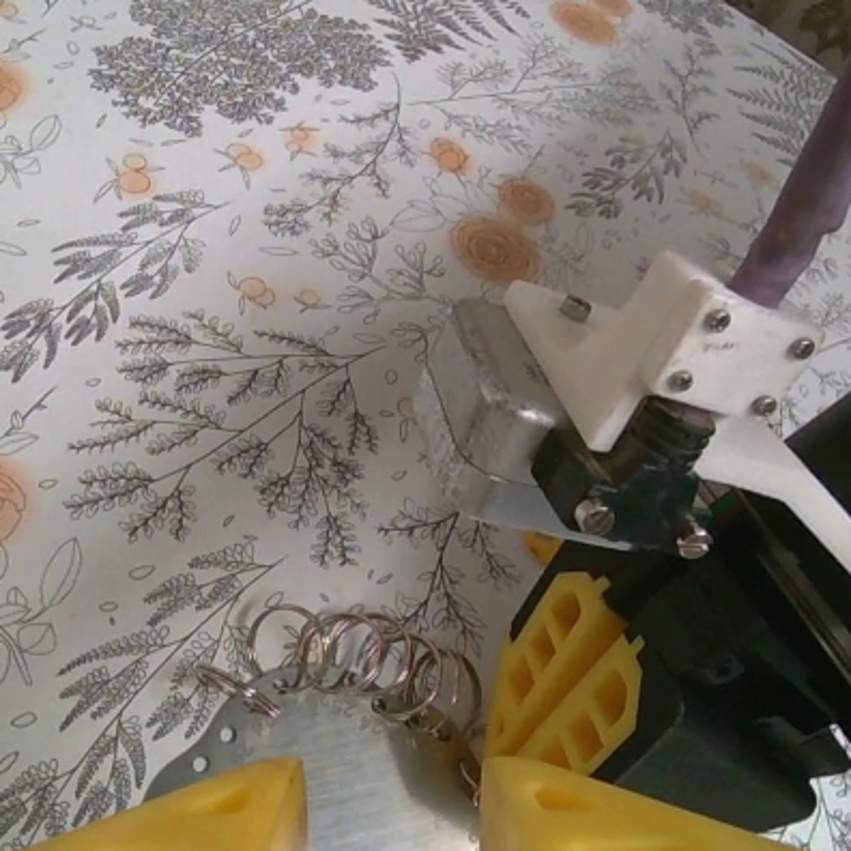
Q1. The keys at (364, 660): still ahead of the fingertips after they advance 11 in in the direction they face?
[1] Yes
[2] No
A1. [2] No

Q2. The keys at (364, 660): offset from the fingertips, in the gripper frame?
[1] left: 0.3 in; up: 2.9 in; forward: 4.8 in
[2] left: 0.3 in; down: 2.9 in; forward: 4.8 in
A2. [2] left: 0.3 in; down: 2.9 in; forward: 4.8 in

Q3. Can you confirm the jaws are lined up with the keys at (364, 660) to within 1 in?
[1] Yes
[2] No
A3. [2] No

